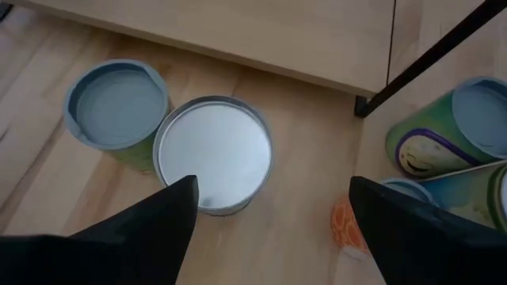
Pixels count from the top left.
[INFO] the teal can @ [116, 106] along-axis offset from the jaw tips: 7.2 centimeters
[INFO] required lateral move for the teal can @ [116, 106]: Left
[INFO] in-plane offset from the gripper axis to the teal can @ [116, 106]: Left: 10.3 centimeters, then up: 2.1 centimeters
